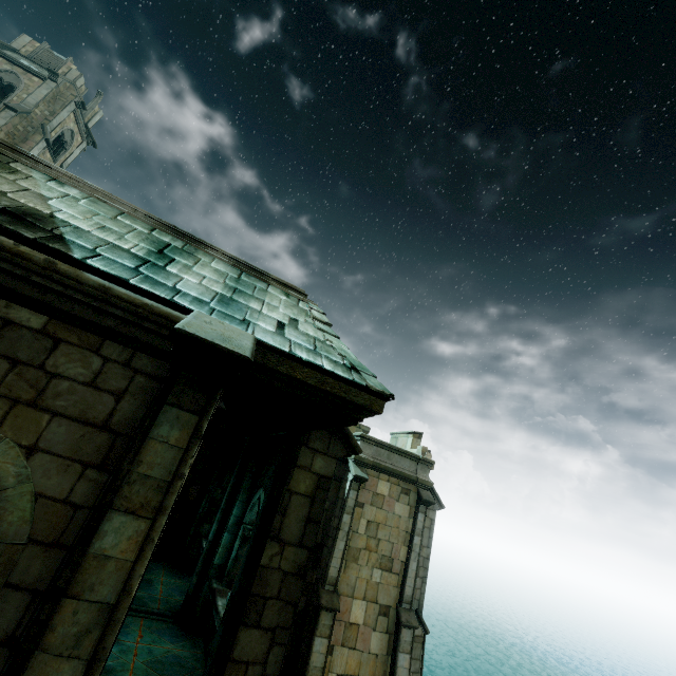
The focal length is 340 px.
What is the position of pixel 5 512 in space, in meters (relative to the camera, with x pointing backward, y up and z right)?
(-2.56, -1.32, -2.52)

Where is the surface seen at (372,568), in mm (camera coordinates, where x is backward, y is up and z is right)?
(-14273, -9746, 1450)

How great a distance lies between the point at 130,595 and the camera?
2.58 meters

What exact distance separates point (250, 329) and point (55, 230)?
7.42ft

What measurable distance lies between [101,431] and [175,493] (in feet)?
2.80

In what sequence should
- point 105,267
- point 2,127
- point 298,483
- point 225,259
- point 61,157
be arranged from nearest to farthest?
point 105,267, point 225,259, point 298,483, point 2,127, point 61,157

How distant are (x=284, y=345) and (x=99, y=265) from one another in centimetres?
205

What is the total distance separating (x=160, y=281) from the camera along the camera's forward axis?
3842mm

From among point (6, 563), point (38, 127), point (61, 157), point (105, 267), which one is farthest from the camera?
point (61, 157)

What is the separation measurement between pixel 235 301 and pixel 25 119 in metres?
34.5

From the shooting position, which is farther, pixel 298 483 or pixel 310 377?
pixel 298 483

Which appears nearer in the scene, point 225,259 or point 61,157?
point 225,259

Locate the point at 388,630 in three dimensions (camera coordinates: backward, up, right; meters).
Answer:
(-13.72, -11.85, 2.04)

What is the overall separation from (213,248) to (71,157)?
121ft

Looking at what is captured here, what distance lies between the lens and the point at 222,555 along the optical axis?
761 cm

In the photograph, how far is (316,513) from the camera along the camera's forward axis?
18.0 feet

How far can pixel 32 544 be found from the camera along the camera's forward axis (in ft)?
8.46

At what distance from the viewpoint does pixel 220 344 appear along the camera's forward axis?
2.98 meters

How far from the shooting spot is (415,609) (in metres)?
14.4

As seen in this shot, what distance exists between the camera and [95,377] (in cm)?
304

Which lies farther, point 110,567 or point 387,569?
point 387,569

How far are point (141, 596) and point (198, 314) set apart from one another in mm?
8179

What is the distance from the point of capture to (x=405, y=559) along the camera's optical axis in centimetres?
1497
